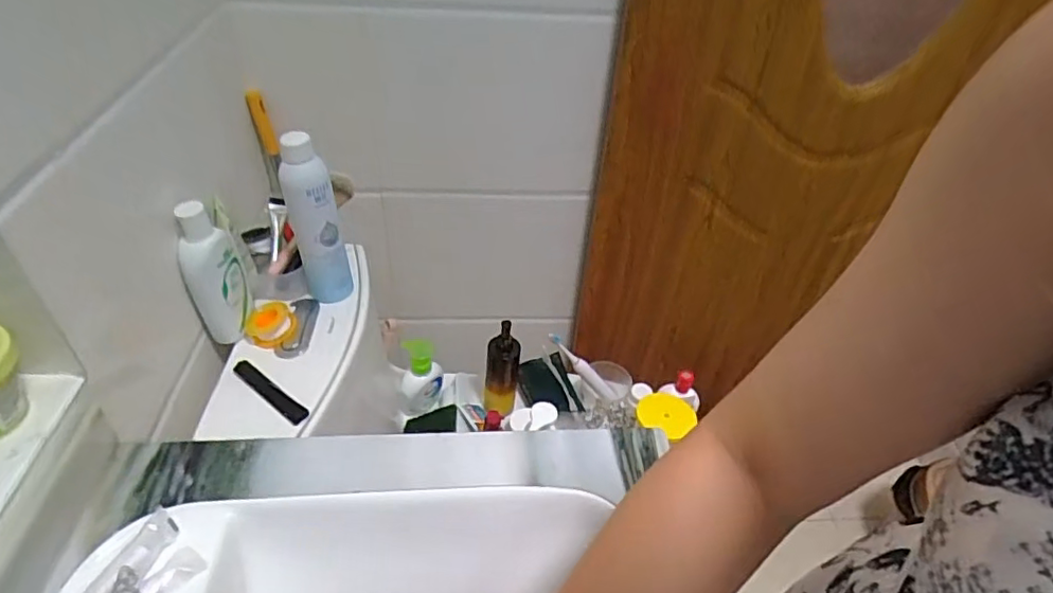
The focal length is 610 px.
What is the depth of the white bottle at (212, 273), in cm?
74.8
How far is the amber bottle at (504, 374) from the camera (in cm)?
103.3
